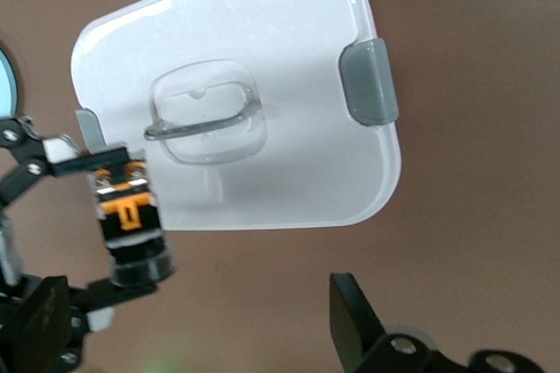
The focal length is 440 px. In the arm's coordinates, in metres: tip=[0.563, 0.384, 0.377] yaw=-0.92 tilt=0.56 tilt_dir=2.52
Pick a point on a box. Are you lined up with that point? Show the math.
Box: at (294, 30)
Spot straight below the gripper: (356, 129)
Error right in the image ≈ -0.052 m
Error up in the image ≈ 0.076 m
Image right, in the arm's axes = (cos(yaw), sin(yaw)) = (cos(-0.92), sin(-0.92)) = (0.606, -0.796)
Image up, in the arm's axes = (-sin(yaw), cos(yaw)) = (0.796, 0.606)
Move = error right × image right + error up × image up = -0.052 × (0.606, -0.796) + 0.076 × (0.796, 0.606) = (0.029, 0.087) m
Goal = tip + move = (0.563, 0.384) + (0.029, 0.087) = (0.592, 0.471) m
Length of the move = √(0.029² + 0.087²) = 0.092 m
Lined up (within 0.02 m)? 0.092 ≥ 0.02, so no
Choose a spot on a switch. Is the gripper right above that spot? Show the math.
Switch: at (126, 213)
Spot straight below the gripper: (356, 129)
Error right in the image ≈ -0.074 m
Error up in the image ≈ -0.008 m
Image right, in the arm's axes = (cos(yaw), sin(yaw)) = (cos(-0.92), sin(-0.92)) = (0.606, -0.796)
Image up, in the arm's axes = (-sin(yaw), cos(yaw)) = (0.796, 0.606)
Move = error right × image right + error up × image up = -0.074 × (0.606, -0.796) + (-0.008) × (0.796, 0.606) = (-0.051, 0.054) m
Goal = tip + move = (0.563, 0.384) + (-0.051, 0.054) = (0.512, 0.438) m
Length of the move = √((-0.051)² + 0.054²) = 0.074 m
Lined up (within 0.02 m)? 0.074 ≥ 0.02, so no
